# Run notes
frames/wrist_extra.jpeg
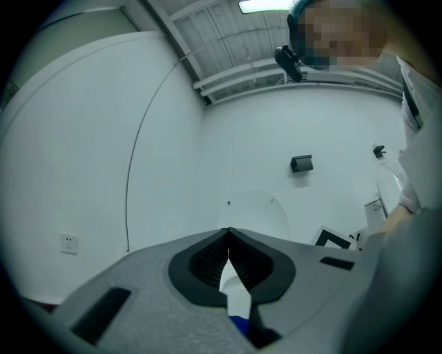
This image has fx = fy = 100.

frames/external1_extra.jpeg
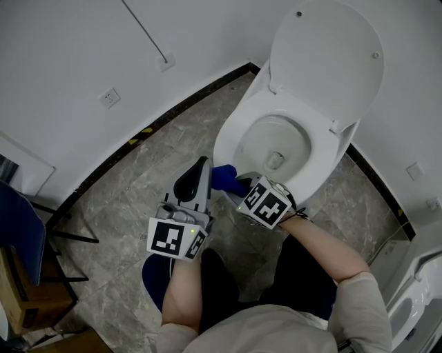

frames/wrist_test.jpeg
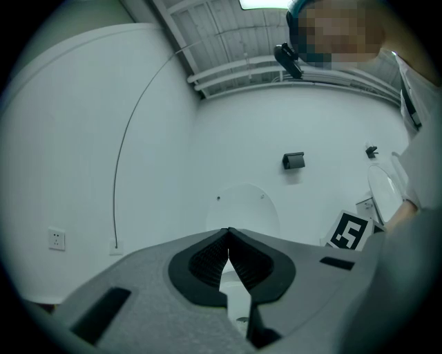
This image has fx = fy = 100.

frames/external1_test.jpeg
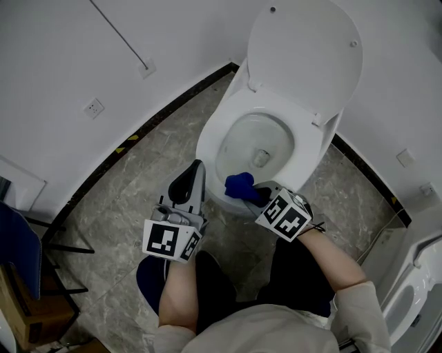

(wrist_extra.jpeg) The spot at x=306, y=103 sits 103.2 centimeters from the camera.
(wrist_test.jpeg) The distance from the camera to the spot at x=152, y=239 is 62.7 centimeters.
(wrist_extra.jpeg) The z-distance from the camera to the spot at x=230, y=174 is 103.5 centimeters.
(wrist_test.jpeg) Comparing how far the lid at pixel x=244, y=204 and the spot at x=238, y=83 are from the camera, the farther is the spot at x=238, y=83.
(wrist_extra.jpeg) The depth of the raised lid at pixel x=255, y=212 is 55.1 centimeters.
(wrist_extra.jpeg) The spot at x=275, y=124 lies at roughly 108.2 centimeters from the camera.
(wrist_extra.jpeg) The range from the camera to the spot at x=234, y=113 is 140.7 centimeters.
